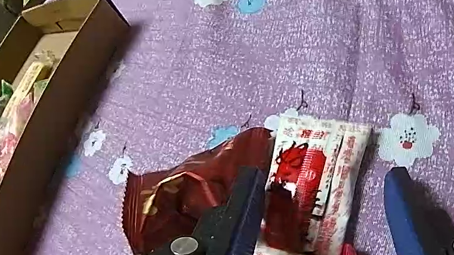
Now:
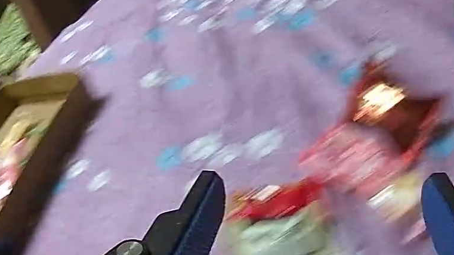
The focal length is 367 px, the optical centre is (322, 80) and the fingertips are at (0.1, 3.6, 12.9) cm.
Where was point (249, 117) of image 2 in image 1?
[376, 81]
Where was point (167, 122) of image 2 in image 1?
[228, 69]
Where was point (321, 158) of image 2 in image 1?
out of view
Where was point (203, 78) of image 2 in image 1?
out of view
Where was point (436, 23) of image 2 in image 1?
out of view
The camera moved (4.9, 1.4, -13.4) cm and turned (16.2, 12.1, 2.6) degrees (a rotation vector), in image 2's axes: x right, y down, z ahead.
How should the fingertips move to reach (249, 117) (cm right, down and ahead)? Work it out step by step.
Match in image 1: (376, 81)
Lens distortion: small
Corrected for the turn = (376, 81) rotated by (-16.2, -12.1, -2.6) degrees = (301, 187)
Shift in y = 187 − 117 = 70 px
Pixels from centre = 187 − 80 = 107 px
Depth = (focal length × move down − pixels from centre × move ahead) ÷ shift = (367 × 1.4 − 107 × (-13.4)) ÷ 70 = (513.8 − (-1433.8)) ÷ 70 = 1947.6 ÷ 70 = 27.8 cm
Right of the camera = (x − centre x) × depth ÷ focal length = (249 − 322) × 27.8 ÷ 367 = -5.5 cm
Down from the camera = (y − centre y) × depth ÷ focal length = (117 − 80) × 27.8 ÷ 367 = 2.8 cm
From the fingertips = (right, down, depth) − fingertips = (-5.5, 2.8, 27.8) − (0.1, 3.6, 12.9) = (-5.6, -0.8, 14.9) cm
Between the fingers? no
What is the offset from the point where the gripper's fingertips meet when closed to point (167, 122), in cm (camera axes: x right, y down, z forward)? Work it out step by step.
Match in image 1: (228, 69)
Lens distortion: noticeable, but triangulation still works here
Corrected for the turn = (228, 69) rotated by (-16.2, -12.1, -2.6) degrees = (136, 186)
Shift in y = 186 − 122 = 64 px
Pixels from centre = 186 − 80 = 106 px
Depth = (focal length × move down − pixels from centre × move ahead) ÷ shift = (367 × 1.4 − 106 × (-13.4)) ÷ 64 = (513.8 − (-1420.4)) ÷ 64 = 1934.2 ÷ 64 = 30.2 cm
Right of the camera ≈ -13.6 cm
Down from the camera ≈ 3.7 cm
From the fingertips = (right, down, depth) − fingertips = (-13.6, 3.7, 30.2) − (0.1, 3.6, 12.9) = (-13.7, 0.1, 17.3) cm
Between the fingers? no
